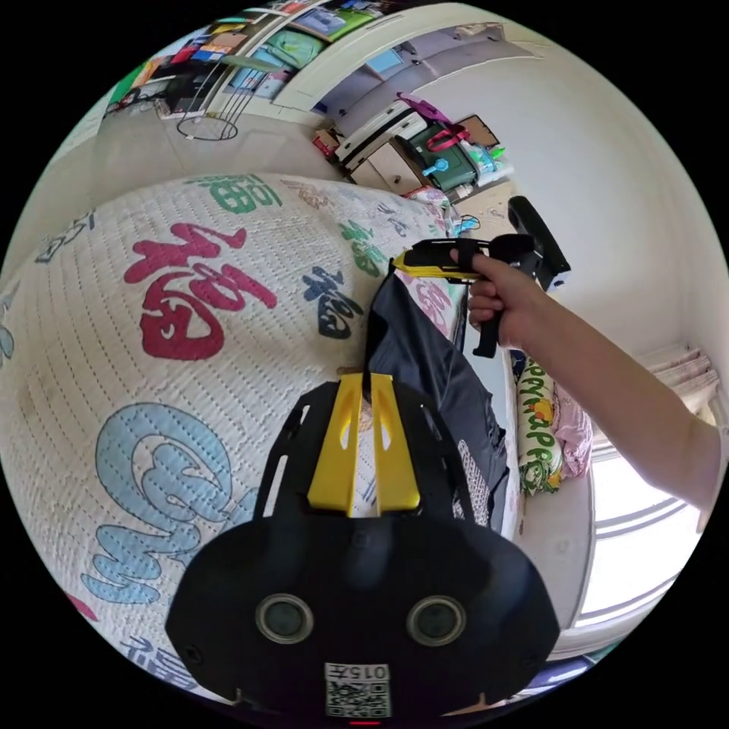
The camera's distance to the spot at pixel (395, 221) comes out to 53.8 centimeters.
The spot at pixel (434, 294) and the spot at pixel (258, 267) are 51.5 centimeters apart.
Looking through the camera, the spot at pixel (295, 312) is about 22.3 centimeters away.
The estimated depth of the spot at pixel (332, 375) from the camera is 24.3 centimeters.
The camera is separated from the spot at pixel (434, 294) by 58.5 centimeters.
